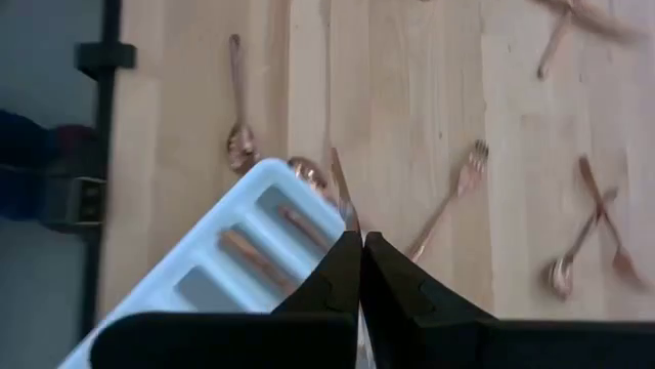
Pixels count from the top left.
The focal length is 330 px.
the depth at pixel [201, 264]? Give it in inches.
It's roughly 13.2 in from the lens.
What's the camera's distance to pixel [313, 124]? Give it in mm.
Somewhere near 372 mm.
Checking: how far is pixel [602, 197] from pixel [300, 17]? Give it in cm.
Around 42.3 cm, point to point.
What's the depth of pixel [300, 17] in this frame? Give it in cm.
Pixel [300, 17] sits about 38.2 cm away.
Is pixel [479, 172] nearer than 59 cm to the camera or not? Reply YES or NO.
YES
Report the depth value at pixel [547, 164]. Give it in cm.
Around 39.9 cm.
